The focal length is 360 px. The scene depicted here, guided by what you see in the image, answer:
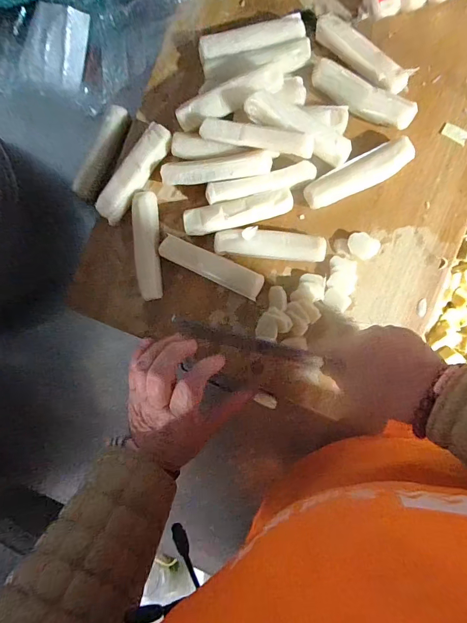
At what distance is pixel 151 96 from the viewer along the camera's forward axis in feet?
1.545

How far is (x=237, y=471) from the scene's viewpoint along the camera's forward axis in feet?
1.570

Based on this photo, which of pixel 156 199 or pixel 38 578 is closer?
pixel 38 578

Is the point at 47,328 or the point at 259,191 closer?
the point at 259,191

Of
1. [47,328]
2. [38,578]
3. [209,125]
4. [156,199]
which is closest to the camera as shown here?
[38,578]

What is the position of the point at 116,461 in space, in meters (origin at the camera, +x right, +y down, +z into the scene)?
(-0.106, 0.137, 0.330)

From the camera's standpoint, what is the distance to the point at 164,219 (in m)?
0.466

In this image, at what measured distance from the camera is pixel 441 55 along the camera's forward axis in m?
0.428

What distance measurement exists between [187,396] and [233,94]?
34.0 cm

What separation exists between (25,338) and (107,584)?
1.432ft

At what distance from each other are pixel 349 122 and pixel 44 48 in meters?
0.433

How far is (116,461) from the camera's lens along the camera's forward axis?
330 millimetres

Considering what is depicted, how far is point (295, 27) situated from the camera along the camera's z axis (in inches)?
17.12

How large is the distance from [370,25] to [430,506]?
19.99 inches

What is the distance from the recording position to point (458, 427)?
10.50 inches

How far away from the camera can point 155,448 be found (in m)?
0.335

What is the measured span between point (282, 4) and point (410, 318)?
0.420m

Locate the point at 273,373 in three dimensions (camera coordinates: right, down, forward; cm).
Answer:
(4.9, 7.7, 44.7)

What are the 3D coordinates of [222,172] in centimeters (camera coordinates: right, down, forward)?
(-1.4, -16.4, 42.9)

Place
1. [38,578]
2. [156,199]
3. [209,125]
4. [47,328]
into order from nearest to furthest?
[38,578] → [209,125] → [156,199] → [47,328]

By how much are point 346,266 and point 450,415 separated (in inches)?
8.21

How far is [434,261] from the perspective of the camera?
1.390 ft

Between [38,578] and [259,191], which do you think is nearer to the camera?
[38,578]
